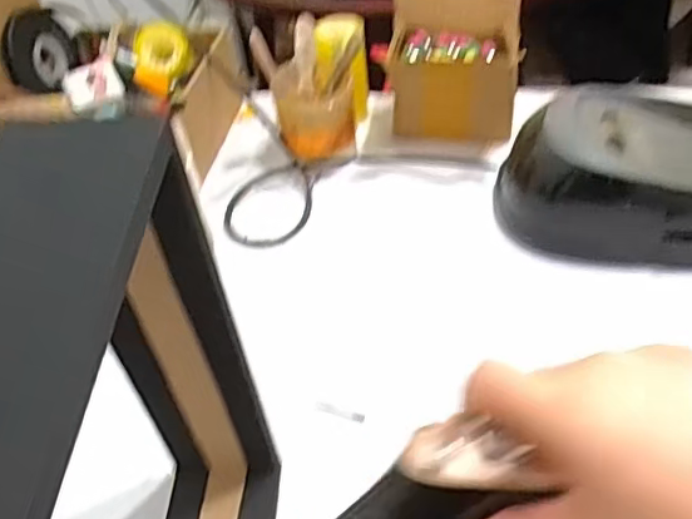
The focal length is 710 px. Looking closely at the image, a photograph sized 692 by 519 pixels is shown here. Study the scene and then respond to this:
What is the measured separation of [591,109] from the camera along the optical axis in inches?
24.29

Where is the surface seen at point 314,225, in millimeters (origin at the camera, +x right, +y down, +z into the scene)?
(-31, -33, 685)

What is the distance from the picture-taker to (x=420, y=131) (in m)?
0.744

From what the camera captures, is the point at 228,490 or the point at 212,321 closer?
the point at 212,321

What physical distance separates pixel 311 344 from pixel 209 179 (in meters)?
0.245

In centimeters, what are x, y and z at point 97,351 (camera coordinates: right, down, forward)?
(-7.8, 2.9, 22.3)

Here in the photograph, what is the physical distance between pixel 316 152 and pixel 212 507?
1.211 ft

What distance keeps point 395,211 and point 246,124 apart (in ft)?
0.766

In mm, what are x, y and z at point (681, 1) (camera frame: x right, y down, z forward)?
(853, -656, 1807)

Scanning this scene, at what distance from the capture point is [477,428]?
290 mm

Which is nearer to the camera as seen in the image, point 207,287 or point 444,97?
point 207,287

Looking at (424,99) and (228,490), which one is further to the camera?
(424,99)

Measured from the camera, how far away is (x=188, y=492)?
0.492 metres

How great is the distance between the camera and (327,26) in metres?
0.733

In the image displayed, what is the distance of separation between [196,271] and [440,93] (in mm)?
442

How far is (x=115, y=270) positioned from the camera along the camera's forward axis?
0.796ft

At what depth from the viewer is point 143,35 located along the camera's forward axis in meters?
0.728

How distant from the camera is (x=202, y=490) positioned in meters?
0.492

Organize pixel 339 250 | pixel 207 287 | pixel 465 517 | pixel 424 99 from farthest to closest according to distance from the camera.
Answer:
1. pixel 424 99
2. pixel 339 250
3. pixel 207 287
4. pixel 465 517

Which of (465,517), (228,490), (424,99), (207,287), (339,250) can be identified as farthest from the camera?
(424,99)

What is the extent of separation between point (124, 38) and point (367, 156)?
29.1cm

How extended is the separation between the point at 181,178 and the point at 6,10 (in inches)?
20.89

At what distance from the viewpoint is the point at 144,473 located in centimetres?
51.8
